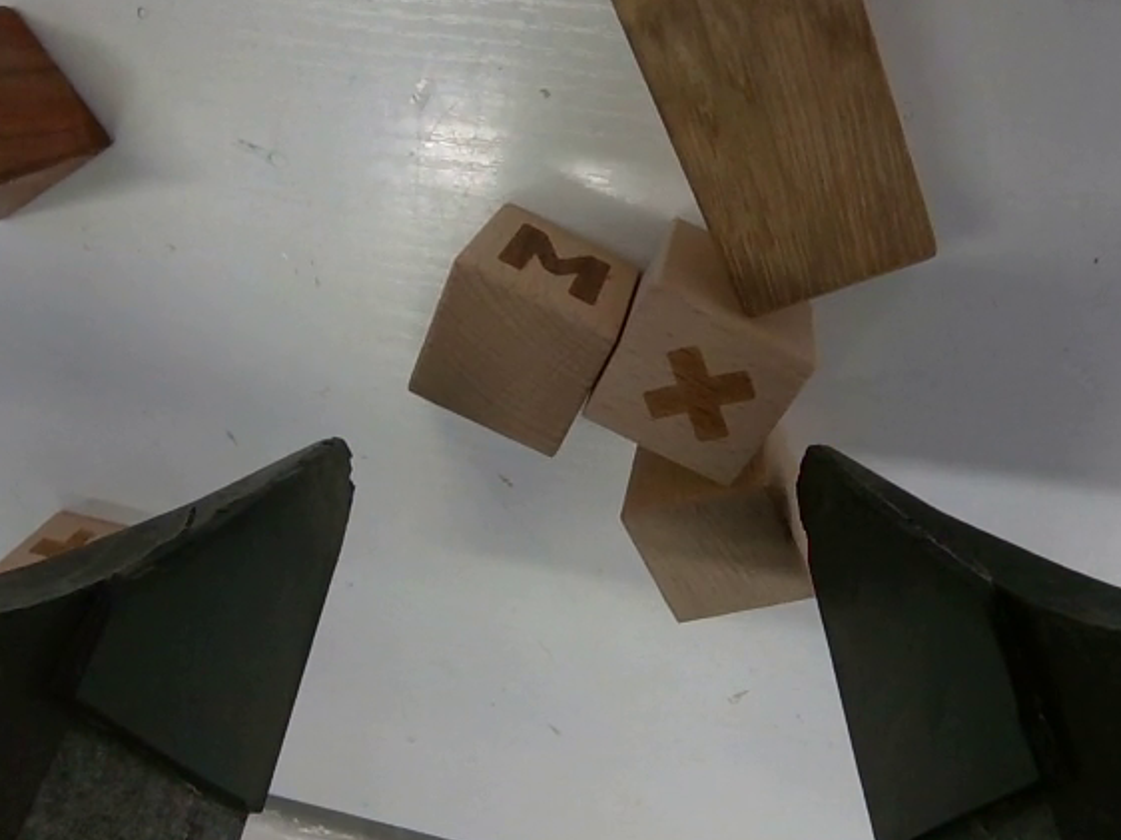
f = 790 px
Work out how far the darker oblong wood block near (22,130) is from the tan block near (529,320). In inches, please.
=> 4.0 inches
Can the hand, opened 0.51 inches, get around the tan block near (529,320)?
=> No
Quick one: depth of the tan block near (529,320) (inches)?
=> 5.1 inches
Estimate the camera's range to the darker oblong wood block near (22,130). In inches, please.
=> 5.6 inches
